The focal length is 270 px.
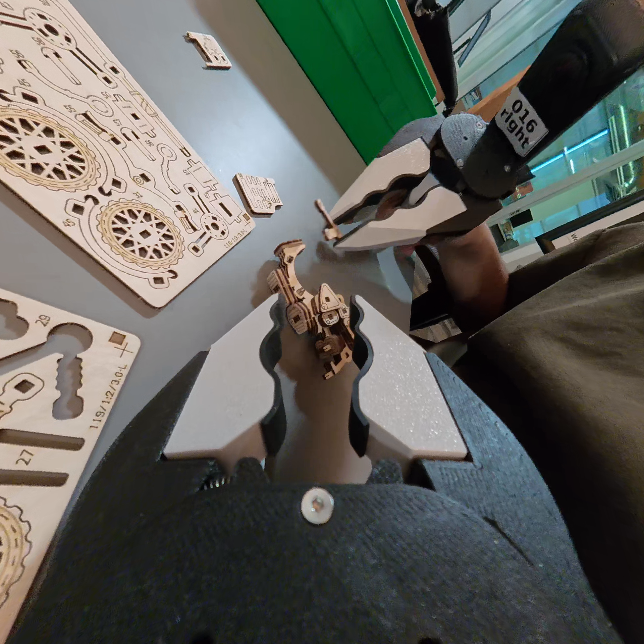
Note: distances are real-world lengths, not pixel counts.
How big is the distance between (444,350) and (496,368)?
0.241 feet

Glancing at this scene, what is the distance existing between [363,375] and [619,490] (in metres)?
0.180

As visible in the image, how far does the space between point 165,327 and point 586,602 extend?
0.140 meters

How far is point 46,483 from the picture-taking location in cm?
7.9

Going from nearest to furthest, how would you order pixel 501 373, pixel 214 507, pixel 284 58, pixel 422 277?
pixel 214 507, pixel 501 373, pixel 284 58, pixel 422 277

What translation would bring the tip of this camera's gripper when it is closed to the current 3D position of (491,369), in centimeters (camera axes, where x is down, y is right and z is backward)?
(5.9, 16.1, -10.5)

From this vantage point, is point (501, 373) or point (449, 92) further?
point (449, 92)

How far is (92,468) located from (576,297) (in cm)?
34.3

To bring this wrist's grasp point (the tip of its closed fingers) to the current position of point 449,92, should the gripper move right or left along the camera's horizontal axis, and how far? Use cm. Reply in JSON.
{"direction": "right", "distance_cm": 61.8}

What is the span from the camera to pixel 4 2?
4.24 inches

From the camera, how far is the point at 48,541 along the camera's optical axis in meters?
0.075

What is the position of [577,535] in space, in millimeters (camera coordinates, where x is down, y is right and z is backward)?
(125, 149, -158)

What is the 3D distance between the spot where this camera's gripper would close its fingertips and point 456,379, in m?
0.087

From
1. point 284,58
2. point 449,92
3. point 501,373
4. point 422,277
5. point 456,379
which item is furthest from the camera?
point 449,92

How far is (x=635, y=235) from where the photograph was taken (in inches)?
10.53

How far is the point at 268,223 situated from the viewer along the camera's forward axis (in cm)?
19.1

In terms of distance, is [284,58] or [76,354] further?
[284,58]

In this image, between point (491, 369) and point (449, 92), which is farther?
point (449, 92)

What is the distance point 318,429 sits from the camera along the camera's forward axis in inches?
6.58

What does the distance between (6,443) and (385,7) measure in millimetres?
418

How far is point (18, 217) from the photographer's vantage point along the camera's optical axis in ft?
0.307

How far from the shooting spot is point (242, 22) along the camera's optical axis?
0.248 m

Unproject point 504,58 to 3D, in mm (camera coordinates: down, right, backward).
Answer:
(-4077, 2835, -4186)

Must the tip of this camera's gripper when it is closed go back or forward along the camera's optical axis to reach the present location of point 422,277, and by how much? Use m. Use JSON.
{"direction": "forward", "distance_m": 0.381}

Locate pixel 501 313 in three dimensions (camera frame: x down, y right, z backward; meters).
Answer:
(-0.013, 0.264, -0.397)

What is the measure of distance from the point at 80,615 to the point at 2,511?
0.060 m

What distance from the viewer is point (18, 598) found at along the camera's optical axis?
0.069 meters
